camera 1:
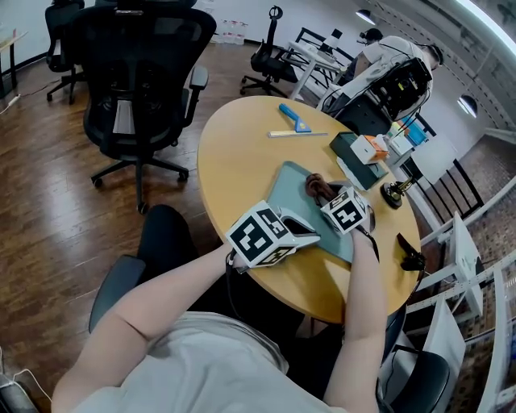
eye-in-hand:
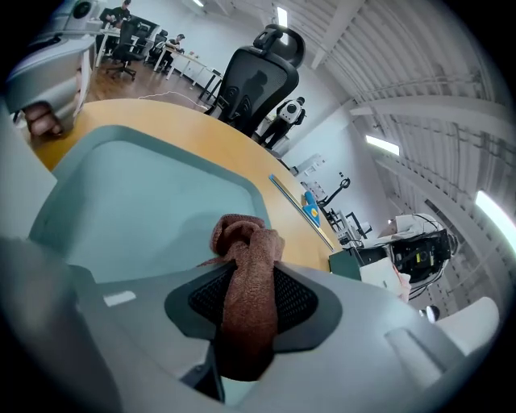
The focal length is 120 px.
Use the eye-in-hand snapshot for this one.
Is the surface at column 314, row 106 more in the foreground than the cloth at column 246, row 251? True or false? false
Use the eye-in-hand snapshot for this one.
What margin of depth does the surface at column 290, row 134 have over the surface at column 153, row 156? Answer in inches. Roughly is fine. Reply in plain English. The depth gap between the surface at column 153, row 156 and the farther surface at column 290, row 134 is 127 in.
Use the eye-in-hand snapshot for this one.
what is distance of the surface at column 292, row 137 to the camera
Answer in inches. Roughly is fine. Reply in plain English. The distance between the lens and the surface at column 292, row 137 is 133 in.
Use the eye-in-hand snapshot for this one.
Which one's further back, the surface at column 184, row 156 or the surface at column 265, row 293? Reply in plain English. Out of the surface at column 184, row 156 and the surface at column 265, row 293, the one further from the camera is the surface at column 184, row 156.
